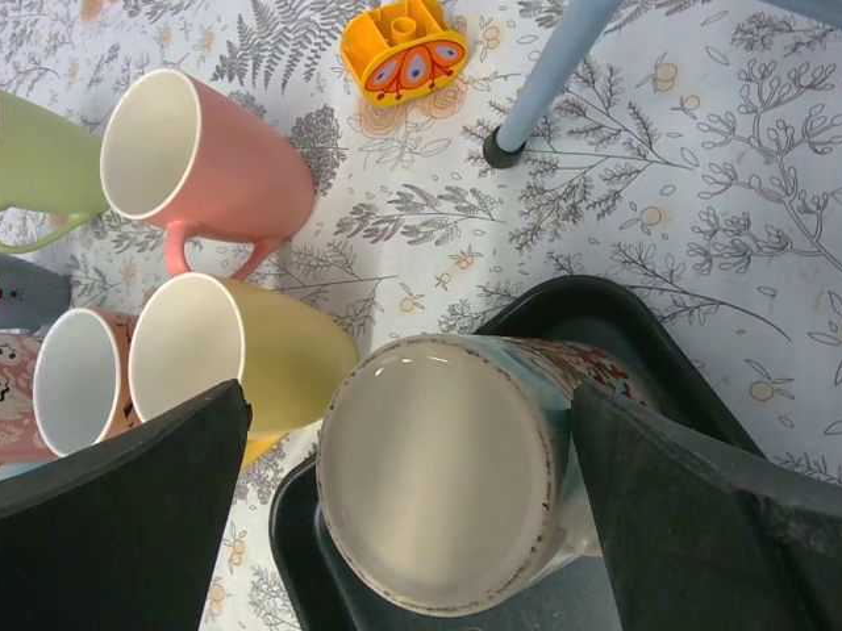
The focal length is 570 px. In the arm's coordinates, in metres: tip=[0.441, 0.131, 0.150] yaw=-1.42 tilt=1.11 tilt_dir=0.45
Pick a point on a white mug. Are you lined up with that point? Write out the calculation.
White mug: pixel (449, 480)
Going straight down, the gripper lands at: (420, 392)
Error right in the image ≈ 0.008 m
Error up in the image ≈ -0.022 m
Image right, in the arm's axes = (cos(yaw), sin(yaw)) = (cos(-1.42), sin(-1.42)) = (0.150, -0.989)
Image up, in the arm's axes = (-sin(yaw), cos(yaw)) = (0.989, 0.150)
Move = error right × image right + error up × image up = 0.008 × (0.150, -0.989) + (-0.022) × (0.989, 0.150) = (-0.021, -0.011) m
Goal = tip + move = (0.441, 0.131) + (-0.021, -0.011) = (0.420, 0.120) m
Distance to move = √((-0.021)² + (-0.011)²) = 0.024 m
Lined up (within 0.02 m)? 0.024 ≥ 0.02, so no
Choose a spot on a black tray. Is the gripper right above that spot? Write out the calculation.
Black tray: pixel (578, 308)
Going straight down, the gripper lands at: (420, 392)
Error right in the image ≈ 0.011 m
Error up in the image ≈ 0.043 m
Image right, in the arm's axes = (cos(yaw), sin(yaw)) = (cos(-1.42), sin(-1.42)) = (0.150, -0.989)
Image up, in the arm's axes = (-sin(yaw), cos(yaw)) = (0.989, 0.150)
Move = error right × image right + error up × image up = 0.011 × (0.150, -0.989) + 0.043 × (0.989, 0.150) = (0.044, -0.004) m
Goal = tip + move = (0.441, 0.131) + (0.044, -0.004) = (0.485, 0.127) m
Distance to move = √(0.044² + (-0.004)²) = 0.044 m
Lined up (within 0.02 m)? 0.044 ≥ 0.02, so no
